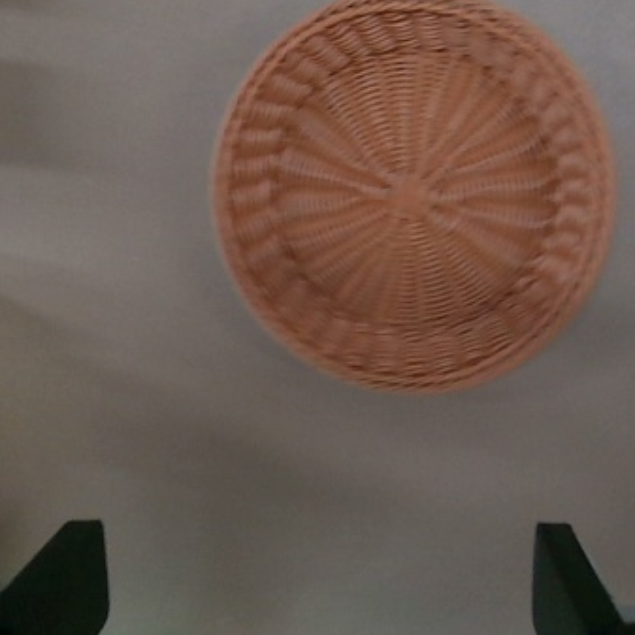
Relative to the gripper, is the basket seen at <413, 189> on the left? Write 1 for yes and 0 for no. 0
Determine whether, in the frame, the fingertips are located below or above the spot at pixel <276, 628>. above
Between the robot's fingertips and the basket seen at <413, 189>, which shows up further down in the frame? the robot's fingertips
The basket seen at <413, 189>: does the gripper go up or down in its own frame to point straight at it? up
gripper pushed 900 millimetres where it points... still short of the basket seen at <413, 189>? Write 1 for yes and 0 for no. 0
